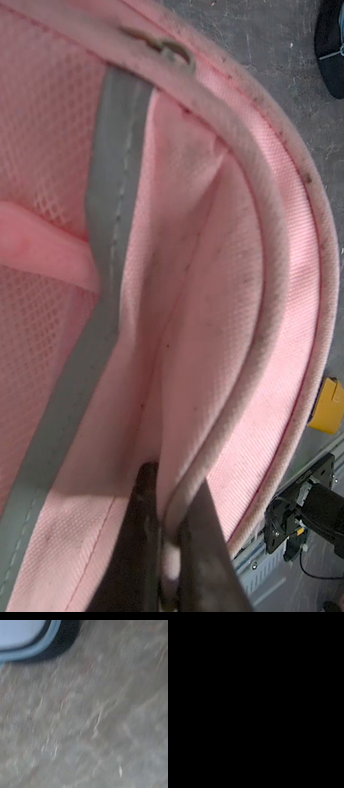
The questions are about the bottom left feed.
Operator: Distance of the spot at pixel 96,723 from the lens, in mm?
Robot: About 173 millimetres.
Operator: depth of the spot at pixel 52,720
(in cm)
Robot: About 18.6 centimetres.
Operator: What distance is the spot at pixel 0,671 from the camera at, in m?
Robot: About 0.201 metres.
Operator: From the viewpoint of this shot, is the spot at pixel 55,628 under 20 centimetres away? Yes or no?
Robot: Yes.
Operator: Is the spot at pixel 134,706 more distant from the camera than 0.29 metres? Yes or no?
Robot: No.
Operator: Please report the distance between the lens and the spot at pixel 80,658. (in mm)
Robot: About 174 millimetres.
